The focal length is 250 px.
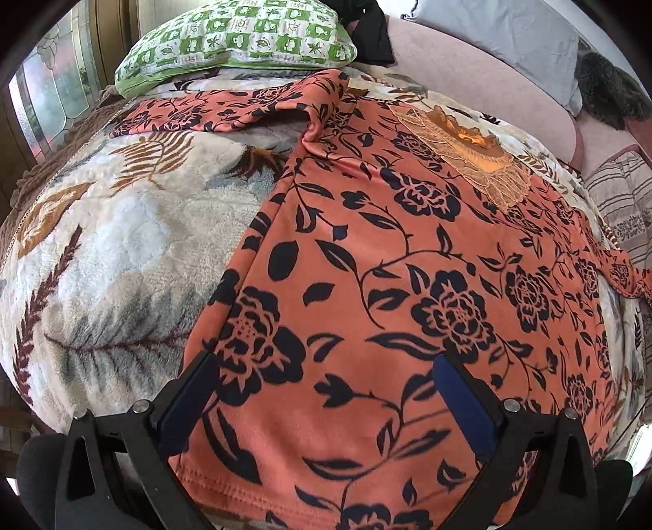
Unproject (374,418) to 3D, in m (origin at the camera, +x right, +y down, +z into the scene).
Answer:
(0.028, 0.079, 0.125)

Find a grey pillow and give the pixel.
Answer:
(509,36)

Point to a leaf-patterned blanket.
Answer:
[102,228]

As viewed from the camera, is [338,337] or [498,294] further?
[498,294]

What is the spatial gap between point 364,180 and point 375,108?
207 millimetres

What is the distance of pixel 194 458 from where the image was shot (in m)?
0.10

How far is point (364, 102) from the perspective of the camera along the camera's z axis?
1.037 ft

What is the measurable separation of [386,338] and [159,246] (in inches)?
6.86

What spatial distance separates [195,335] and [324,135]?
24.6 centimetres

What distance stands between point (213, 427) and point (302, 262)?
0.392 ft

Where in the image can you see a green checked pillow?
(236, 36)

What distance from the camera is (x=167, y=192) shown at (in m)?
0.18

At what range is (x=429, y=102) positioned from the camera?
0.39 meters

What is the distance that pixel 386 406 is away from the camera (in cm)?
12.9

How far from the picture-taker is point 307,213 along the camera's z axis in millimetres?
188

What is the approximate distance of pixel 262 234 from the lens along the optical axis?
168mm

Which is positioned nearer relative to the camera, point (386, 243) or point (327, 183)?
point (386, 243)

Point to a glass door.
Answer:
(49, 102)

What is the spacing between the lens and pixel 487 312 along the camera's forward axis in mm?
170

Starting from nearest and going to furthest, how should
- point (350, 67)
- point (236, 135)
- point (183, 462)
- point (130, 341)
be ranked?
point (183, 462) → point (130, 341) → point (236, 135) → point (350, 67)

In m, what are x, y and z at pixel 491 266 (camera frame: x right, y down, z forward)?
(0.149, -0.013, 0.188)
